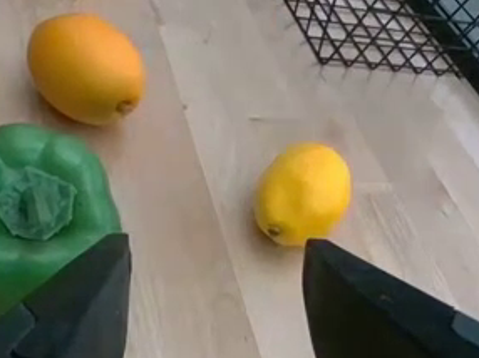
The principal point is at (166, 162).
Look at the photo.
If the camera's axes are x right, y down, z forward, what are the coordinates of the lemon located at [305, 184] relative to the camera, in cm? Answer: 7.3, 1.1, 29.0
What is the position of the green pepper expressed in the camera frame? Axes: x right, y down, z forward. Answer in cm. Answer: -5.2, 1.7, 19.4
